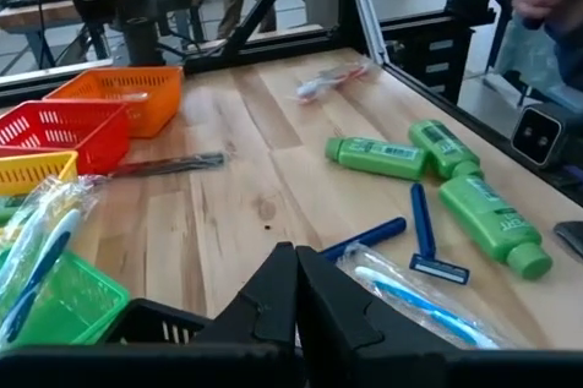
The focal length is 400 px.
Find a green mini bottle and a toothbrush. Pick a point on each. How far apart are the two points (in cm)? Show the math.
Green mini bottle: pixel (497, 228), depth ≈ 28.9 cm
Toothbrush: pixel (459, 327), depth ≈ 24.7 cm
Gap across the image ≈ 7.8 cm
Depth gap = 28.9 - 24.7 = 4.2 cm
Distance = √(gap across the image² + depth gap²) = √(7.8² + 4.2²) = 8.9 cm
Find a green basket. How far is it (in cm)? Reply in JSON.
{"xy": [81, 300], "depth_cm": 27.6}
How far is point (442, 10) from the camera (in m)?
0.804
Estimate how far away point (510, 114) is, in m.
2.436
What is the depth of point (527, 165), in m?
0.386
